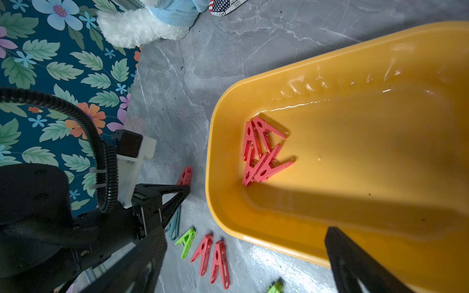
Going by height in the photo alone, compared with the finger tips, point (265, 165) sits higher.
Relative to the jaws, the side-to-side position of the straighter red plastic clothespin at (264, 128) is 32 mm right.
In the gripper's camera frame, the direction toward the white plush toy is up.
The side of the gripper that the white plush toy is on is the left.
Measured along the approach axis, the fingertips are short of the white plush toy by 342 mm.
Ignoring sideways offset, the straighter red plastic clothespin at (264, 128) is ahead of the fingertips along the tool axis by 150 mm.
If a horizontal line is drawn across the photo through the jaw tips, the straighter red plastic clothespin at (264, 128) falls above it.
